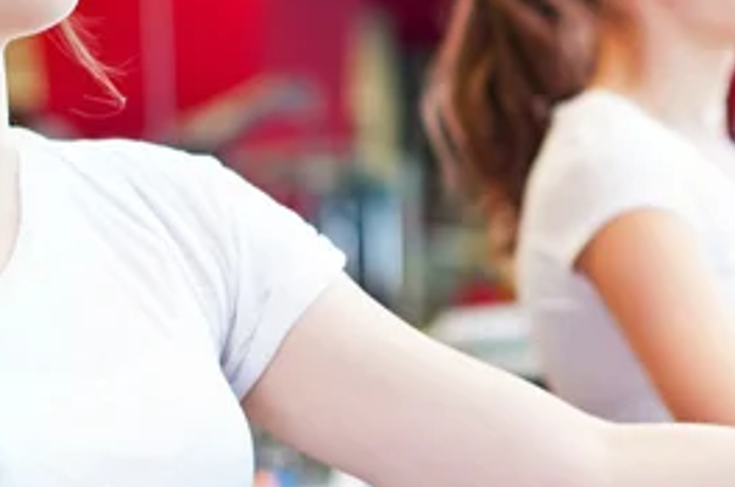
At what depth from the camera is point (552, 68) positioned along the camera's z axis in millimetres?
2399

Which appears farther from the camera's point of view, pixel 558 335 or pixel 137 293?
pixel 558 335

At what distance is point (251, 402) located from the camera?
5.13 feet

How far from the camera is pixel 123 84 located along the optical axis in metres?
5.33

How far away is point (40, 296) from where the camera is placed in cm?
140

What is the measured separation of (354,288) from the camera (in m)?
1.57

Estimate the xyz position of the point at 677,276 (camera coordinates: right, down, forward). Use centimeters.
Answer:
(26, 3, 197)

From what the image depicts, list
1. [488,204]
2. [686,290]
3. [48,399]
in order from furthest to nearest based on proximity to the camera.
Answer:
[488,204], [686,290], [48,399]

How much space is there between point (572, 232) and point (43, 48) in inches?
119

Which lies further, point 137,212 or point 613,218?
point 613,218

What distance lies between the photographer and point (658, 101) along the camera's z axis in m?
2.20

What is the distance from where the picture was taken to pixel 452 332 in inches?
198

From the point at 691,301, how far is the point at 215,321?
0.57m

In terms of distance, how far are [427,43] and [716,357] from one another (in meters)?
3.14

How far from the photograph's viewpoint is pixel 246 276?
153cm

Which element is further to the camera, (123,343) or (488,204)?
(488,204)

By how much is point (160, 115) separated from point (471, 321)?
882mm

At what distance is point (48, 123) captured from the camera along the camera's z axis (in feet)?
16.5

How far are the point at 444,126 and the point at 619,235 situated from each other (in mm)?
506

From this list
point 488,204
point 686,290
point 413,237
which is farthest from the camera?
point 413,237

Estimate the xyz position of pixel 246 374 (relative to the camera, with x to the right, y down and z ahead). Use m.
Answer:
(-0.08, 0.08, 1.54)

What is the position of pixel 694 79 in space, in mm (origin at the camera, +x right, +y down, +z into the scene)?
(307, -154, 2218)

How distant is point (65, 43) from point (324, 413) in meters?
0.35
